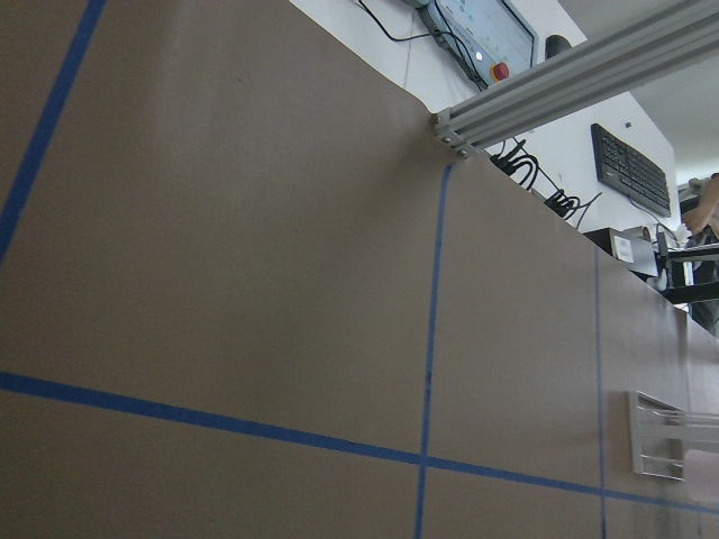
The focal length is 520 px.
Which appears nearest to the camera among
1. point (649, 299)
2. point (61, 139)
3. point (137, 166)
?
point (61, 139)

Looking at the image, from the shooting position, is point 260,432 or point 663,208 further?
point 663,208

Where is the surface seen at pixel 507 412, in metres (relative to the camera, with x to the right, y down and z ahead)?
(0.181, 0.172, 0.642)

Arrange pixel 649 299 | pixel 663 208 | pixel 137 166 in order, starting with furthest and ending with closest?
pixel 663 208 > pixel 649 299 > pixel 137 166

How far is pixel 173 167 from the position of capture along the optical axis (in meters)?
0.404

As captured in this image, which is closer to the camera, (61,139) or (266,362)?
(61,139)

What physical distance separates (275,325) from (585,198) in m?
0.939

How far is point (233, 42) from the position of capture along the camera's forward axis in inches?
18.19

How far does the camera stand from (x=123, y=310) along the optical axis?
361mm

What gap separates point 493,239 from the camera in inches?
27.15

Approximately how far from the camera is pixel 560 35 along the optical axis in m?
1.172

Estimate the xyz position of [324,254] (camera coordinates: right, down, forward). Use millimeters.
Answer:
(-34, -17, 491)

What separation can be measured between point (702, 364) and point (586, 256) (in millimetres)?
543

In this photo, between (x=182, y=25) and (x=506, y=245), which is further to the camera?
(x=506, y=245)

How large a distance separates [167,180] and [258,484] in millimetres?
245

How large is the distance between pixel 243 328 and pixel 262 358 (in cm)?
3.0

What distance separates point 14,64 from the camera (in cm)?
34.1

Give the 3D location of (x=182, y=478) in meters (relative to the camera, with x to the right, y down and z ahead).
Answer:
(-0.125, 0.146, 0.368)

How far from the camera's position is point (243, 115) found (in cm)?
45.6

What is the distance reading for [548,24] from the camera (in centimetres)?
119.1

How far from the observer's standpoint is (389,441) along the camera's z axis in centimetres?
50.4

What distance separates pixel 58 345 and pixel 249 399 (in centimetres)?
14.3

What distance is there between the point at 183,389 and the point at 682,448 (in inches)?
39.35
